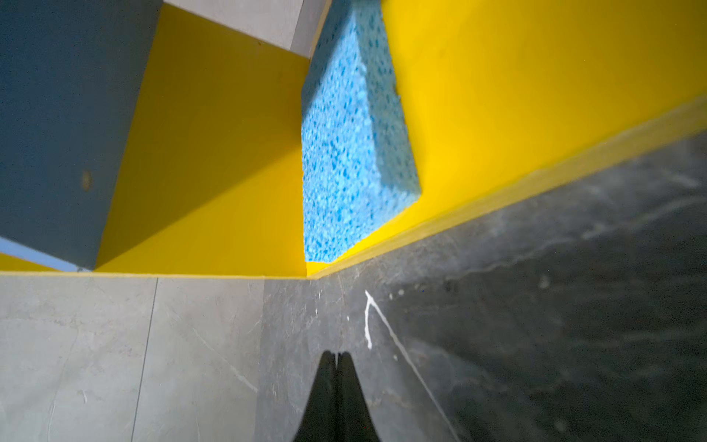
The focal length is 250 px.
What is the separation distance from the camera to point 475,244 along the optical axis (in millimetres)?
75

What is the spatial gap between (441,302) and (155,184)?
0.557ft

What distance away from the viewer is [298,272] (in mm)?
179

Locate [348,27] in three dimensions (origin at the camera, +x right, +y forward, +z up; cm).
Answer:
(0.5, 10.8, 8.0)

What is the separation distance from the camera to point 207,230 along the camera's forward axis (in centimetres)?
16.0

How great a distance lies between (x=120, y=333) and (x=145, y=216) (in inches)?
15.88

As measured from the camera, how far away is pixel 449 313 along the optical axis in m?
0.08

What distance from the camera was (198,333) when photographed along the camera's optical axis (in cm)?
45.5

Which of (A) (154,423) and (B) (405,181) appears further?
(A) (154,423)

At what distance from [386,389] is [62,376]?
0.54m

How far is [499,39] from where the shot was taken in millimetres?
62

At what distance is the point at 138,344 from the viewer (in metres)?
0.42

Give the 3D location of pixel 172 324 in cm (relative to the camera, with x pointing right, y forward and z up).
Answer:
(-29.5, 44.2, -17.2)

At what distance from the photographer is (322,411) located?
6.4 centimetres

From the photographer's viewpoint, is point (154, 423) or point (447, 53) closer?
point (447, 53)

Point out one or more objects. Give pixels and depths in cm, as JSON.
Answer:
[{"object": "thin white scrap", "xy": [368, 321], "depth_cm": 12.4}]

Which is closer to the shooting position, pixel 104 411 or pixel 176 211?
pixel 176 211

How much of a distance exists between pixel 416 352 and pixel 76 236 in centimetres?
16.0
